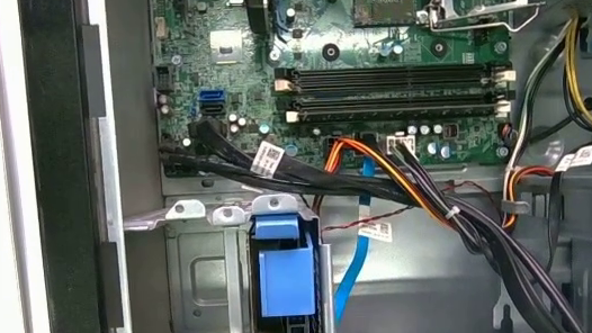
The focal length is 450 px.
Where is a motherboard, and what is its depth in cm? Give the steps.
Position in the image: (303, 44)
Edges: (153, 52), (509, 52)
Span in pixels = 509 - 153 = 356 px
Physical span: about 24.4 cm
Depth = focal length * physical span / span in pixels = 450 * 24.4 / 356 = 30.8 cm
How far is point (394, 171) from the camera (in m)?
0.261
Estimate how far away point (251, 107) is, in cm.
30.5
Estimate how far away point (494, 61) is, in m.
0.302
